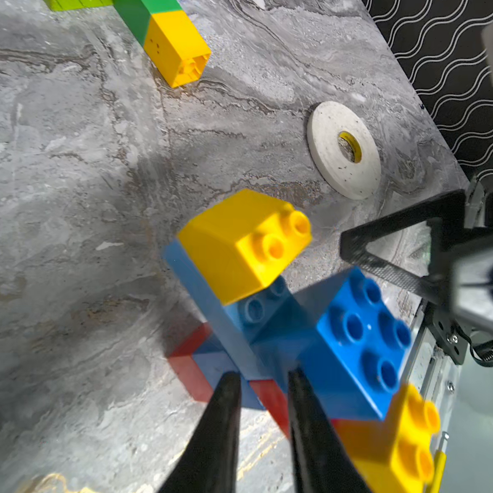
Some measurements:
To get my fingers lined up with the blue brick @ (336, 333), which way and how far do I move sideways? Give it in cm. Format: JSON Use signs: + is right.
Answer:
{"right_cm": 2.1}
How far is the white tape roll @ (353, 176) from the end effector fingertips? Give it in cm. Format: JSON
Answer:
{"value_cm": 27.9}
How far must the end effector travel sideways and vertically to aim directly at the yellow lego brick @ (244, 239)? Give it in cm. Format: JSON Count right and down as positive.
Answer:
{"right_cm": -0.7, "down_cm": -4.5}
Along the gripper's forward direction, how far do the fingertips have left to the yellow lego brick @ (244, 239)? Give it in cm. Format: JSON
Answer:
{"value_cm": 1.6}
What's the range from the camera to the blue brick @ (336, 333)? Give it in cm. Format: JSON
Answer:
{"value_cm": 8.6}
